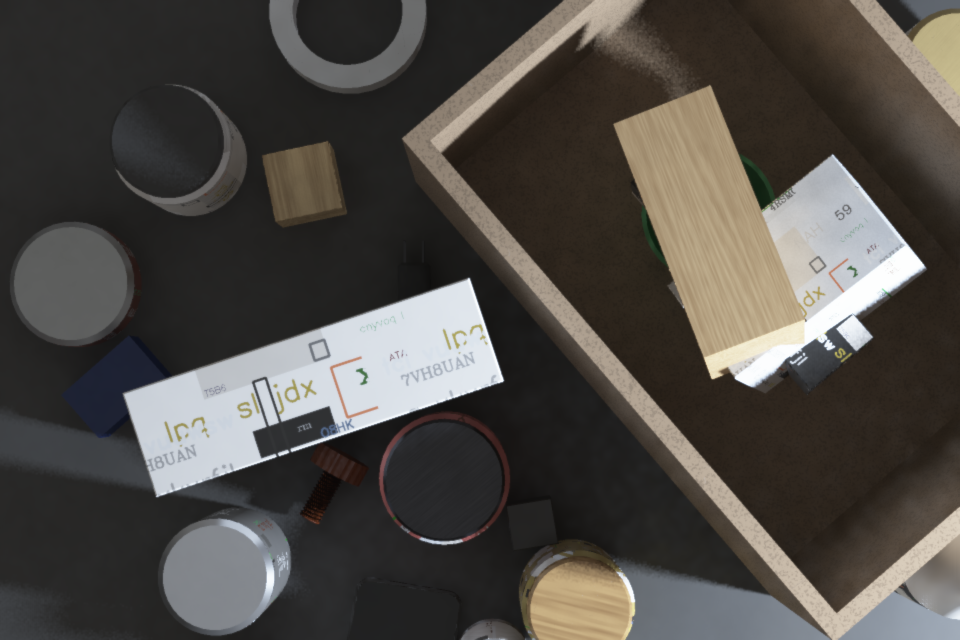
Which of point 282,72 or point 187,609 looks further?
point 282,72

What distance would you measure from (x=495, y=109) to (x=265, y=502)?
0.326 m

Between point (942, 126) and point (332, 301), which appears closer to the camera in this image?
point (942, 126)

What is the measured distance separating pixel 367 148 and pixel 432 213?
0.065 metres

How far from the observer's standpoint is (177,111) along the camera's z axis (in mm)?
1136

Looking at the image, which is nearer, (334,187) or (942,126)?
(942,126)

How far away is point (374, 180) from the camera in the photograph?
48.89 inches

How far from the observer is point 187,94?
1.136 meters

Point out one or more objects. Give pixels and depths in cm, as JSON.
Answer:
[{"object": "bolt", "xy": [331, 478], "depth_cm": 121.0}, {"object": "block", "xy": [110, 383], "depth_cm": 120.3}]

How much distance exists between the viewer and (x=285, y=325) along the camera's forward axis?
1238 mm

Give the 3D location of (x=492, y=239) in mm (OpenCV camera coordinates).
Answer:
(7, -46, 1020)

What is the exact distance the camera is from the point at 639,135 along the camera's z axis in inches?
41.13

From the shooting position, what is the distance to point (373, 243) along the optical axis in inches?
48.83

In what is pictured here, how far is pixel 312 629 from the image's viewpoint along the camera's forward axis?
1231mm

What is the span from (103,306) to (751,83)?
0.474 meters

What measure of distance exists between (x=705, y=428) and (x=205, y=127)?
39.9cm

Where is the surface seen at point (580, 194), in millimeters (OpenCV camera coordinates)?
(70, -88, 1238)

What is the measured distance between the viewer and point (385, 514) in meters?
1.234
